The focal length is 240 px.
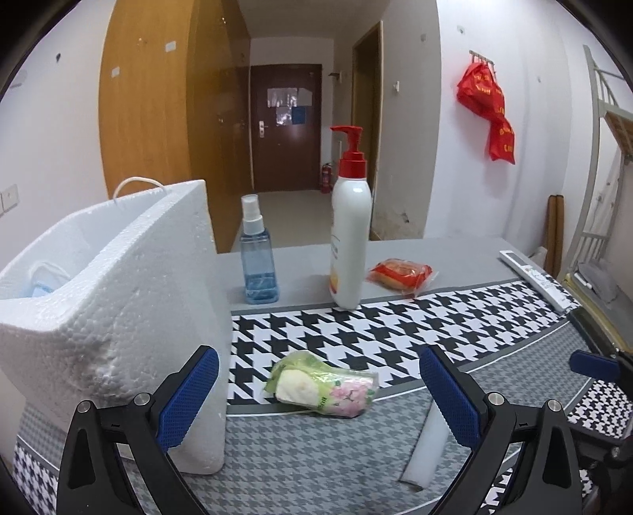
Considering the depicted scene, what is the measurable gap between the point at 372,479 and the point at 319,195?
351.3 centimetres

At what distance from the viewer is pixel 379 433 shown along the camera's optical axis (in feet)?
0.524

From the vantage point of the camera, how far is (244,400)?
0.605 feet

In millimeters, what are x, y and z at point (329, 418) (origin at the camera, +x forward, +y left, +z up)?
(174, -9, -117)

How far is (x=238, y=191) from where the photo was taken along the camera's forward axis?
238.0 centimetres

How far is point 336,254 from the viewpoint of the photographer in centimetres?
25.6

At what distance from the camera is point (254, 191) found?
354.7 cm

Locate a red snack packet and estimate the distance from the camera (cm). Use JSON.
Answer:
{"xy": [400, 275], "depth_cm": 31.2}

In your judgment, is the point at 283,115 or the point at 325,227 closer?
the point at 325,227

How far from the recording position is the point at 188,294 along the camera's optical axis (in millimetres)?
136

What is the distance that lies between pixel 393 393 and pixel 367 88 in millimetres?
2791

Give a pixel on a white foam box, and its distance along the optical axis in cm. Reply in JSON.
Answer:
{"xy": [118, 300], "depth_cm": 6.5}

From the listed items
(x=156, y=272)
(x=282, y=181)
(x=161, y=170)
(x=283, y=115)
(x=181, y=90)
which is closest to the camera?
(x=156, y=272)

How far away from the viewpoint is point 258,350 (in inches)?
9.24

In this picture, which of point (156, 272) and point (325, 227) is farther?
point (325, 227)

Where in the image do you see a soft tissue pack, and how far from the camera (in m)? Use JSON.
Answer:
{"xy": [323, 386], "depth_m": 0.171}

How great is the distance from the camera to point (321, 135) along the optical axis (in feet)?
10.578

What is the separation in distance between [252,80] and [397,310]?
3812 mm

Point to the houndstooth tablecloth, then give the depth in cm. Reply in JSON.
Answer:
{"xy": [435, 317], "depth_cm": 27.2}

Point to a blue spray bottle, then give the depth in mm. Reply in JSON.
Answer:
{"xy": [257, 253], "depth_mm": 263}

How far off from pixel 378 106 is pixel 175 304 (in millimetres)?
2206

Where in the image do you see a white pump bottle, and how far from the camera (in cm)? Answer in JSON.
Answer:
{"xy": [350, 234], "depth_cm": 23.5}

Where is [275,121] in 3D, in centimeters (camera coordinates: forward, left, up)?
(300.9, 62.1, 225.2)
